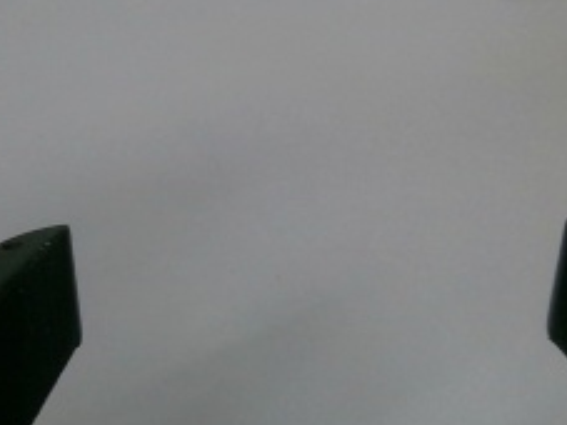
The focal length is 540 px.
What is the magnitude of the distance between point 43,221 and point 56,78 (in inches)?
3.03

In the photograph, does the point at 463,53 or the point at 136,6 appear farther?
the point at 463,53

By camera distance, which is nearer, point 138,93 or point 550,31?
point 138,93

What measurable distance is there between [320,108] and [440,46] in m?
0.10

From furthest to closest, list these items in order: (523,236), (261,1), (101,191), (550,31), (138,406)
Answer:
(550,31), (261,1), (523,236), (101,191), (138,406)

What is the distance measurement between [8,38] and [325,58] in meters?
0.15

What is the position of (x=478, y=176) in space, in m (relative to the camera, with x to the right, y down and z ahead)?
(0.082, -0.015, 0.235)

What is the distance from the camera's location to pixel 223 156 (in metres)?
0.21

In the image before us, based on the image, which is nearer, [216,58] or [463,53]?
[216,58]

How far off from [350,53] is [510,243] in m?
0.12

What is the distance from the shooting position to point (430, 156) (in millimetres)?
238

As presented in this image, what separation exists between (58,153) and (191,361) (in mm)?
96

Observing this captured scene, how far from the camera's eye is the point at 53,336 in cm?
8.6

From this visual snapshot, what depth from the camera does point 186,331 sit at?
164 millimetres

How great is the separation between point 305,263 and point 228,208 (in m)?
0.04

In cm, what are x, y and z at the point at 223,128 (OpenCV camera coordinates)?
(-2.5, -3.5, 22.4)

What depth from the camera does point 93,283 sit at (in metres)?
0.17

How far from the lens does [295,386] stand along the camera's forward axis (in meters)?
0.16

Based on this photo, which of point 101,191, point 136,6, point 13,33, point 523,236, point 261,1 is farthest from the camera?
point 261,1

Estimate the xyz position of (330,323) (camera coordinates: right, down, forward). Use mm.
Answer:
(15, 36, 175)

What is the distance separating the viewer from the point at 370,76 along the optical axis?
10.55 inches

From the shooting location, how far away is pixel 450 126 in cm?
25.4

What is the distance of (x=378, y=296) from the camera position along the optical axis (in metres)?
0.18
